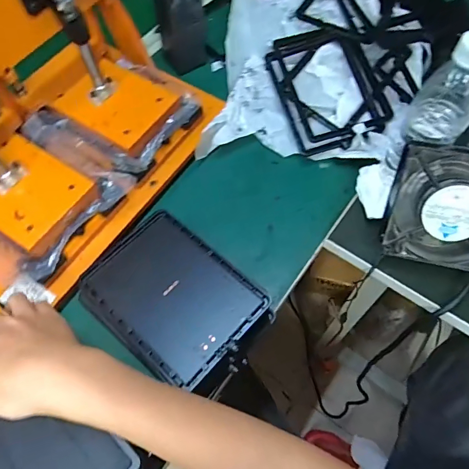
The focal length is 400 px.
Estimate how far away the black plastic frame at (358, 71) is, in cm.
54.3
